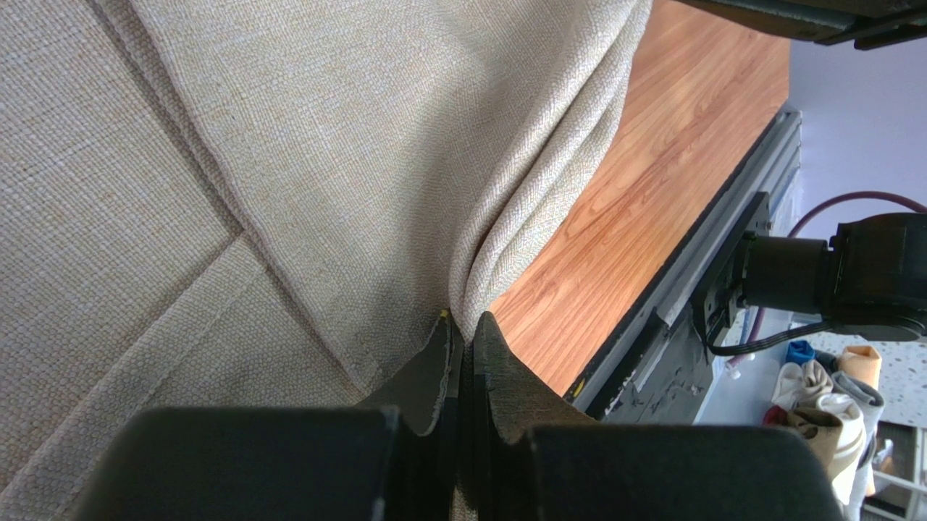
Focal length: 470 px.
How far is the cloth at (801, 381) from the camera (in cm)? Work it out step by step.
Physical size: about 5.6 cm
Endpoints: (800, 366), (803, 405)
Size in the image = sqrt((803 - 800)^2 + (405 - 366)^2) = 39 px
Depth = focal length * physical size / size in the image = 470 * 5.6 / 39 = 67.5 cm
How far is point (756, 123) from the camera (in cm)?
44.3
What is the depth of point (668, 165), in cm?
29.6
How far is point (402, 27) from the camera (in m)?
0.131
